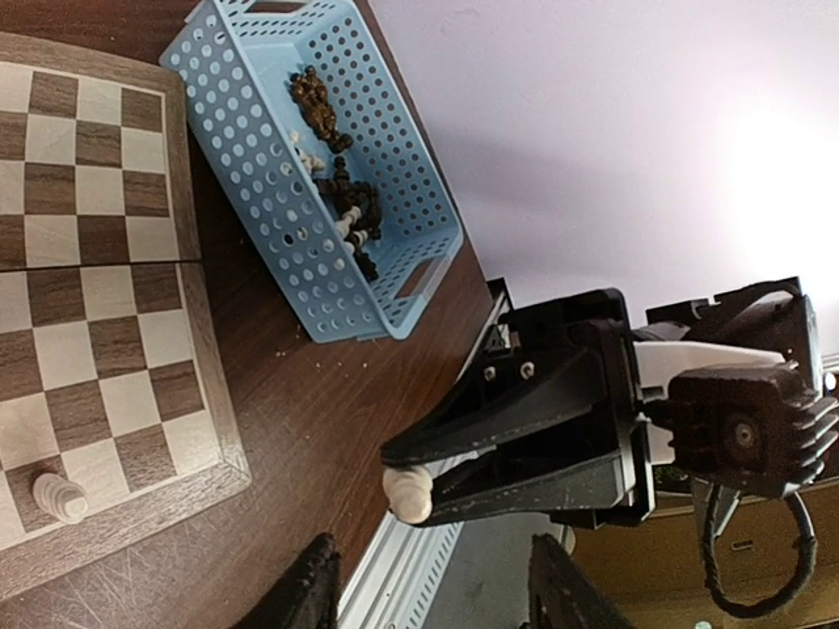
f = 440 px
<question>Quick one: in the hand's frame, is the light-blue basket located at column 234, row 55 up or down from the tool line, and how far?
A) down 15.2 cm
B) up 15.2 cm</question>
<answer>B) up 15.2 cm</answer>
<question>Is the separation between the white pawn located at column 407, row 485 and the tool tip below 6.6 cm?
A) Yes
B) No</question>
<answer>A) Yes</answer>
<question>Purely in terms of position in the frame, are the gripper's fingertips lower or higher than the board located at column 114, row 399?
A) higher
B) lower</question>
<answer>B) lower</answer>
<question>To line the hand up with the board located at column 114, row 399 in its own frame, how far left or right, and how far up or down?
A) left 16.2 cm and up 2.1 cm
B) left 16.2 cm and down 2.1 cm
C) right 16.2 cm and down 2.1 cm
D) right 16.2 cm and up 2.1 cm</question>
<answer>B) left 16.2 cm and down 2.1 cm</answer>
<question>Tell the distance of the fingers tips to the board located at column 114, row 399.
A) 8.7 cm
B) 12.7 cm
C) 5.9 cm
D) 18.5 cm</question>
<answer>D) 18.5 cm</answer>
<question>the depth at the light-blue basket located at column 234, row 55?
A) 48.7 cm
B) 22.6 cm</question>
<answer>B) 22.6 cm</answer>
